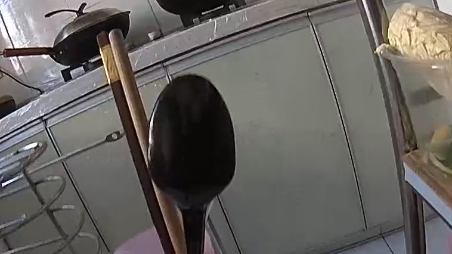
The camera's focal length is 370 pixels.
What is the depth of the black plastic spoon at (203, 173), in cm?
15.0
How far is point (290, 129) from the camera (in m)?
0.955
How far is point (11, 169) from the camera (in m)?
0.150
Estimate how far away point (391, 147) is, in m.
0.947
